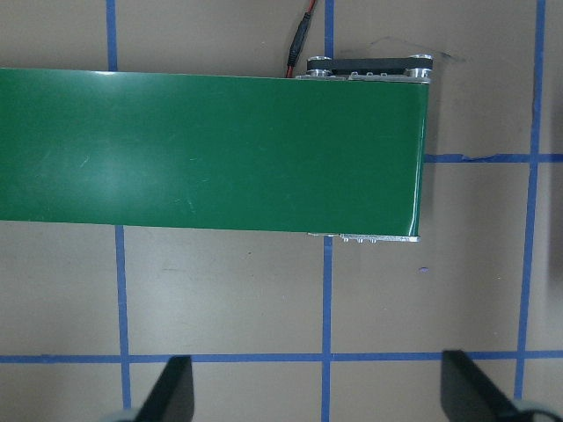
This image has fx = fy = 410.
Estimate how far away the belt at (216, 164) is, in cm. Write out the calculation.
Actual span ~ 15.0 cm
Endpoints: (216, 76), (216, 229)
Span in pixels = 229 - 76 = 153 px
Depth = focal length * actual span / span in pixels = 410 * 15.0 / 153 = 40.2 cm
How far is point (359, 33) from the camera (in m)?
0.456
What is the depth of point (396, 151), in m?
0.405
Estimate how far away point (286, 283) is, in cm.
48.7
